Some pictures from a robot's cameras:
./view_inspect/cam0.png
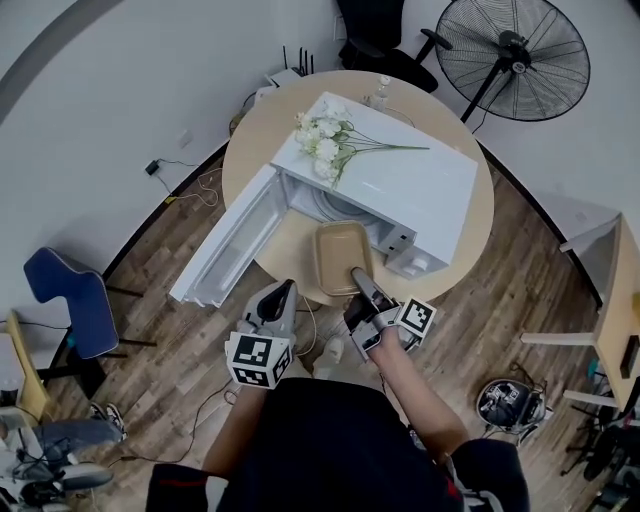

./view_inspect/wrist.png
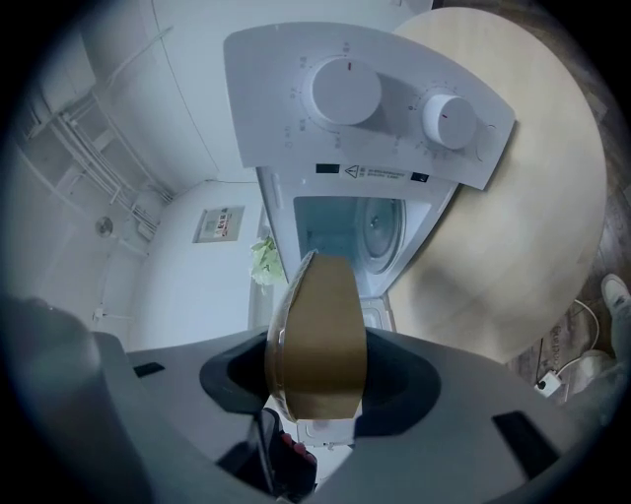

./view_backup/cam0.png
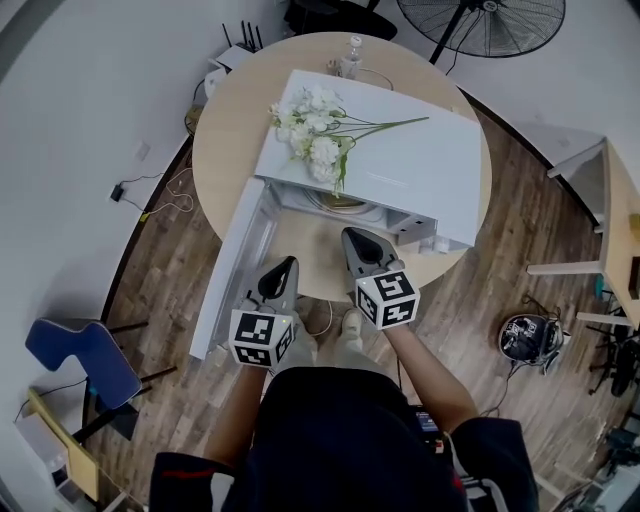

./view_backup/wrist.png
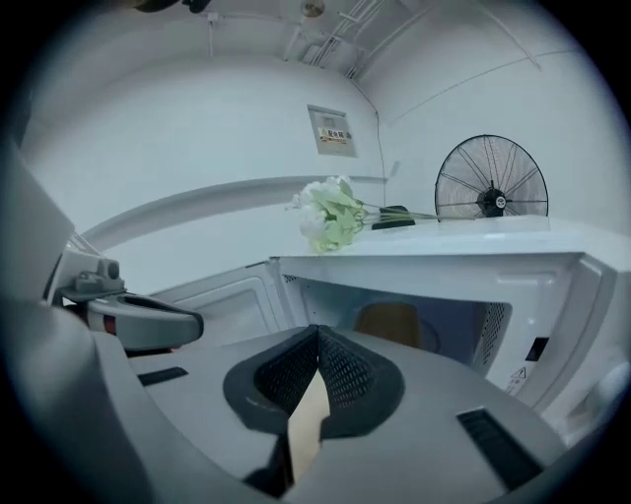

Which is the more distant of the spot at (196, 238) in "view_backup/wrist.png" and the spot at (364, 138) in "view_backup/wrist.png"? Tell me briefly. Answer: The spot at (364, 138) in "view_backup/wrist.png" is deeper.
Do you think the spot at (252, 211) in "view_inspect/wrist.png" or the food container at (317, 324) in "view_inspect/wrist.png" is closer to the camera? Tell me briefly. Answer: That's the food container at (317, 324) in "view_inspect/wrist.png".
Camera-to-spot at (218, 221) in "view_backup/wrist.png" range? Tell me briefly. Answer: Roughly 36.1 inches.
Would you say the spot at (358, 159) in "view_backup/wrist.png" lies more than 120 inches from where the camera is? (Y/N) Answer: N.
